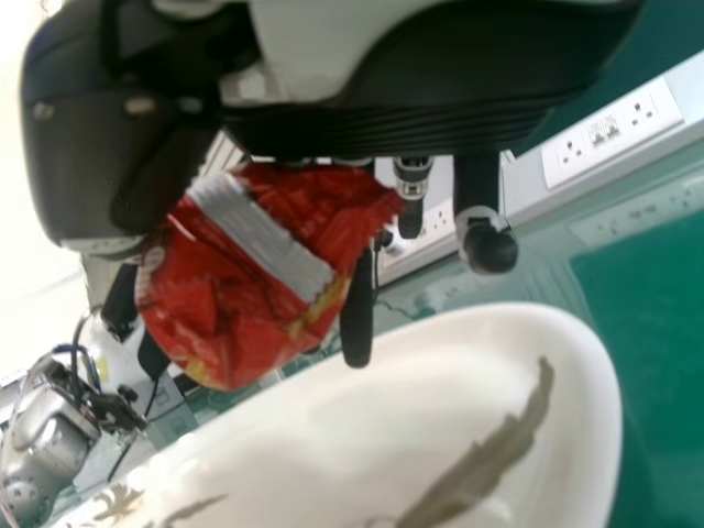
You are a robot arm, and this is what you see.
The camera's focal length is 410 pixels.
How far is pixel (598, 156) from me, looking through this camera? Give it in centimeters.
50.2 centimeters from the camera.
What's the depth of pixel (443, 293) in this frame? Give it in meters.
I'd say 0.585 meters.
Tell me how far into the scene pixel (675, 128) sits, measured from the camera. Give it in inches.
It's 15.9 inches away.
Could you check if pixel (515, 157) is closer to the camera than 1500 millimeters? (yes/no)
yes
